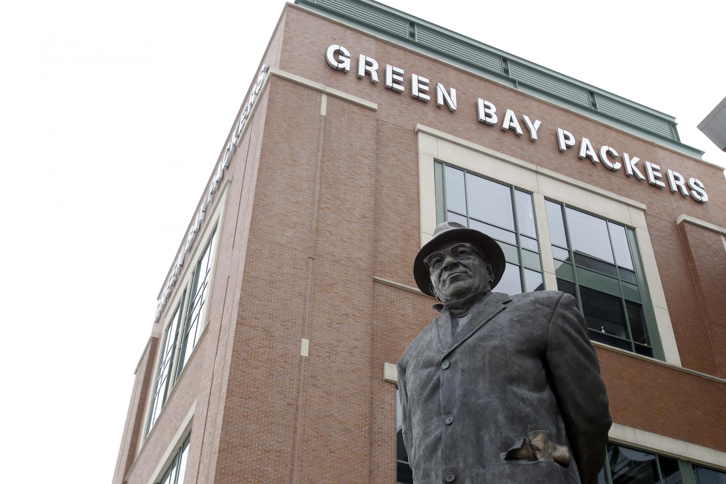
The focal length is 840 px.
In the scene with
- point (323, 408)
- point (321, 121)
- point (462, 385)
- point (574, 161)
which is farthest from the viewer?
point (574, 161)

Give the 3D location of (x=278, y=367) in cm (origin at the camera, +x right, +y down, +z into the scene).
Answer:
(-165, 245, 1638)

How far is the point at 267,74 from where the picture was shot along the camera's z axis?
870 inches

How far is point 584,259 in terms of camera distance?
22.9 meters

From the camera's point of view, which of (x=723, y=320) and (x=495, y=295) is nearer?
(x=495, y=295)

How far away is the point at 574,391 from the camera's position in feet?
16.7

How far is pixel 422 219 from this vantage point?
68.6ft

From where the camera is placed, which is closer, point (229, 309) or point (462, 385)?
point (462, 385)

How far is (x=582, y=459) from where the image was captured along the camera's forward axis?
5004 mm

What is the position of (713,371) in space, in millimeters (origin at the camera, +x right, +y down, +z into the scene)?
(9402, 3468, 22469)

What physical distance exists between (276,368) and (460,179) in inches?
341

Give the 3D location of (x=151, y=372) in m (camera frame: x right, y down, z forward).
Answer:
(-7.22, 4.45, 28.61)

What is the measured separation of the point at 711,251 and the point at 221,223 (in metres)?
14.8

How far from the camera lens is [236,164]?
23.6m

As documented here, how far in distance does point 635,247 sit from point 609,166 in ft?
9.49

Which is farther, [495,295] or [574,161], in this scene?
[574,161]

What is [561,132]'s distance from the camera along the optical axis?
84.7 feet

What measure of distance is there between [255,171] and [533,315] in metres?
15.0

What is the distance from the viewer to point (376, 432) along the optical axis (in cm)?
1645

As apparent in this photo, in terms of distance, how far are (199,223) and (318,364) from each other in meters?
12.2

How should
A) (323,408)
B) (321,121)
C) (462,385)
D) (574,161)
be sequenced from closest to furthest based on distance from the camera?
1. (462,385)
2. (323,408)
3. (321,121)
4. (574,161)

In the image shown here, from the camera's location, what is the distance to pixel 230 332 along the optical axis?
1711 cm

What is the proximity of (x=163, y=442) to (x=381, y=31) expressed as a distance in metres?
13.5
